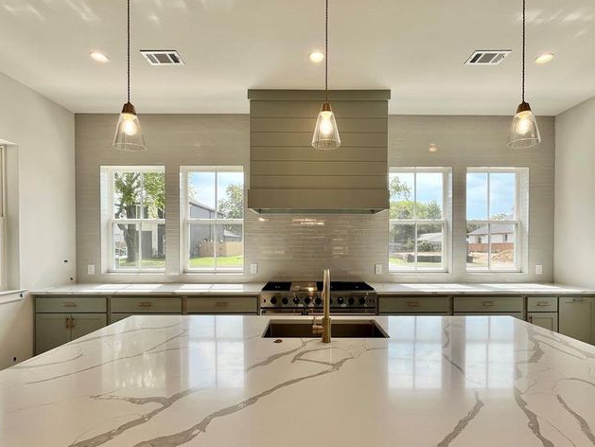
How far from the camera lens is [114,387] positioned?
108cm

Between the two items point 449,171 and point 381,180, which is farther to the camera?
point 449,171

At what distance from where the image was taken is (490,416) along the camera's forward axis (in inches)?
33.8

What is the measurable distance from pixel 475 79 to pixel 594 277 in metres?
2.34

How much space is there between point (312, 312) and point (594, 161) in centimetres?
324

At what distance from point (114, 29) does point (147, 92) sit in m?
1.04

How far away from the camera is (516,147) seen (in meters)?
1.97

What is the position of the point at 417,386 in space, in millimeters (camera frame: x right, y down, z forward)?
(376, 511, 1043)

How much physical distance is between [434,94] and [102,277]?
420 cm

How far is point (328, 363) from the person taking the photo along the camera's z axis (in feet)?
4.23

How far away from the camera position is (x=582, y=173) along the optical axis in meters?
3.66

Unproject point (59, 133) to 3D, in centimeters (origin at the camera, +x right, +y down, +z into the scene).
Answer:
(-259, -97, 397)

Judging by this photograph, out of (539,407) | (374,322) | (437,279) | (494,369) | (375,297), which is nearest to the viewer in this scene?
(539,407)

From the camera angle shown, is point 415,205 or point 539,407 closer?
point 539,407

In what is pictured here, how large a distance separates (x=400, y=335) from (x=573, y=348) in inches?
28.6

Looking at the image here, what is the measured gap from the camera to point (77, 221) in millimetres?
4180

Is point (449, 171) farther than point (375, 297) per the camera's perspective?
Yes

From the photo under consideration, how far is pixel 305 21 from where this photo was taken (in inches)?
95.8

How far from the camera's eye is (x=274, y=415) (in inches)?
34.7

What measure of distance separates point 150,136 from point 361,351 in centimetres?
375

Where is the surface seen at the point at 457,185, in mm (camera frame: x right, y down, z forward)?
(1898, -442, 4102)

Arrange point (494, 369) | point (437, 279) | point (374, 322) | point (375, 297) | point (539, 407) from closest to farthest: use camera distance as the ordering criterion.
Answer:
1. point (539, 407)
2. point (494, 369)
3. point (374, 322)
4. point (375, 297)
5. point (437, 279)

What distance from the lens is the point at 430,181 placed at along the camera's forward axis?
4206 millimetres
